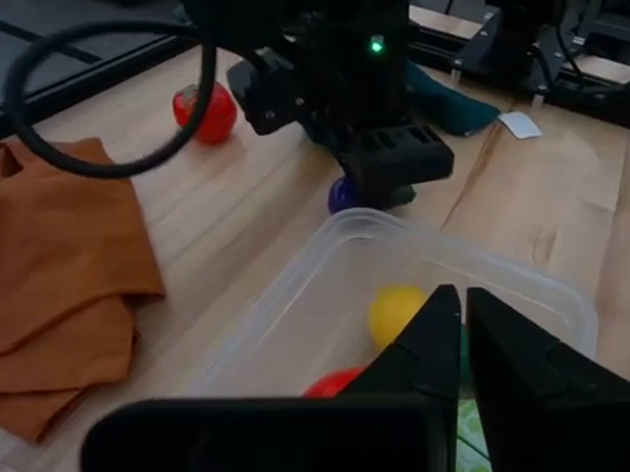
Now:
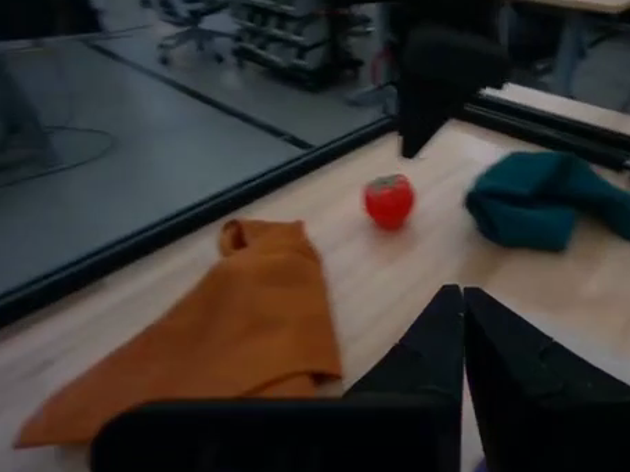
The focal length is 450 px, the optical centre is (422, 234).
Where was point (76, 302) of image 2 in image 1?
out of view
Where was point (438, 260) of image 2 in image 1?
[268, 169]
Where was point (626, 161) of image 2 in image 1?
[454, 61]
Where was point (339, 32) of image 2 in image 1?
out of view
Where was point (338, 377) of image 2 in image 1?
[161, 296]
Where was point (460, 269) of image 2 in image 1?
[292, 176]
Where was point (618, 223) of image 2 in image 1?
[445, 119]
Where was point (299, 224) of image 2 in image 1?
[95, 142]
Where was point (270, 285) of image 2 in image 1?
[61, 210]
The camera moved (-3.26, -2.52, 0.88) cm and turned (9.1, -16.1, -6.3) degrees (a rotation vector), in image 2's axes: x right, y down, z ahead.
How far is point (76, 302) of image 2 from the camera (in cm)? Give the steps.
Match in image 1: out of view, so can't triangulate
Depth by eye ≈ 38.2 cm
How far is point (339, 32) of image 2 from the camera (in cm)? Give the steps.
Match in image 1: out of view, so can't triangulate
Depth by eye ≈ 313.8 cm
